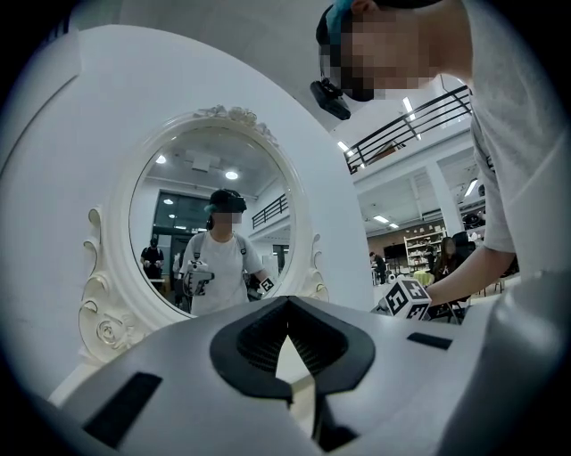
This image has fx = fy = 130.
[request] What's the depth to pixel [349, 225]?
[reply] 737 millimetres
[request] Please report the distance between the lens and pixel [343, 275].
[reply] 571 millimetres
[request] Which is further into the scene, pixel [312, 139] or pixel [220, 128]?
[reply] pixel [312, 139]
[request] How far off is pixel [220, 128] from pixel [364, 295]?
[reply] 1052 millimetres
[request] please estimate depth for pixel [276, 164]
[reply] 449 millimetres
